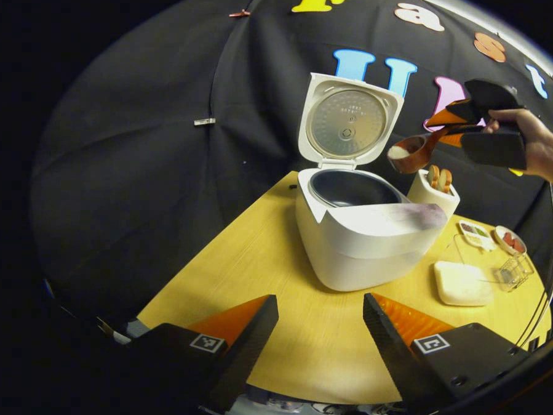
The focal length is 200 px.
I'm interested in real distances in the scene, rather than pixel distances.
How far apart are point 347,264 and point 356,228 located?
7.5 centimetres

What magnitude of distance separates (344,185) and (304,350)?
0.417m

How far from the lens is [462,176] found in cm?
54.3

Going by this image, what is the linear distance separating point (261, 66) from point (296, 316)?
3.091 feet

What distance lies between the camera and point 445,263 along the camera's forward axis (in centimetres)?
35.4

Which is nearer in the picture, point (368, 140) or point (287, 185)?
point (368, 140)

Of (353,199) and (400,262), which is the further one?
(353,199)

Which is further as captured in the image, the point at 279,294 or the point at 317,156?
the point at 317,156

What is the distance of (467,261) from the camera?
34.0 centimetres

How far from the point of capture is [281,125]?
74.0 centimetres

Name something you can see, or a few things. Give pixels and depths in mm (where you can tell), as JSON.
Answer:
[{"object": "wooden spoon", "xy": [409, 156]}, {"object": "rice cooker", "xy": [363, 229], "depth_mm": 230}, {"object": "table", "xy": [243, 260], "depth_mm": 408}]

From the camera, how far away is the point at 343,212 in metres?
0.254

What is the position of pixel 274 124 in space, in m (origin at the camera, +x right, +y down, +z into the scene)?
(-0.022, -0.386, 0.752)

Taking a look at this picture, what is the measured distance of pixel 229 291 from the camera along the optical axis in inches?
13.21

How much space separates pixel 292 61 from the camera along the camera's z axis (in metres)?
0.585

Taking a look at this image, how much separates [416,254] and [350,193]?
24.7 centimetres

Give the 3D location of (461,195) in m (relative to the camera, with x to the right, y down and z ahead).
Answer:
(0.793, -0.065, 0.577)

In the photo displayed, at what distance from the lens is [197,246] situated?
942mm
